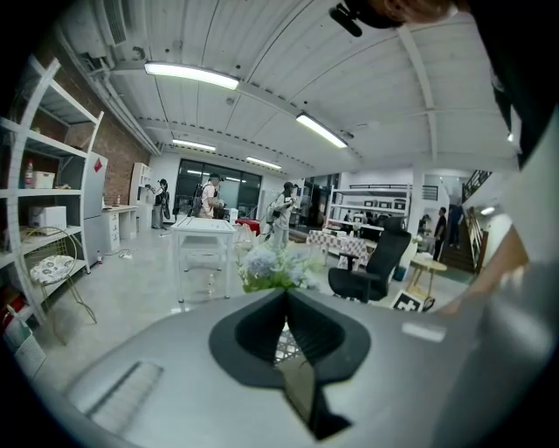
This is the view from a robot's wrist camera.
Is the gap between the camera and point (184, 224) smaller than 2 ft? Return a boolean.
False
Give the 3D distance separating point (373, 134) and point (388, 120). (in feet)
Around 1.7 ft.
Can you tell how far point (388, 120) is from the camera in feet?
I'd estimate 5.0 ft.
